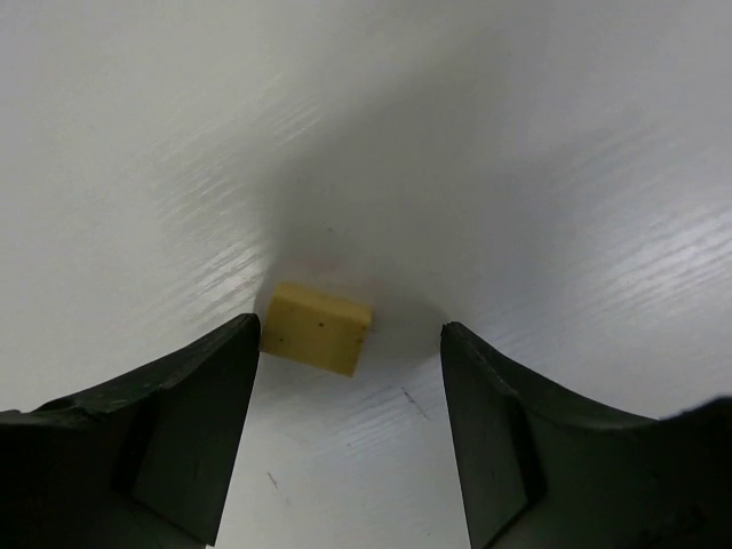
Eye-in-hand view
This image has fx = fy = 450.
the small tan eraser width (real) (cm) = 3.1
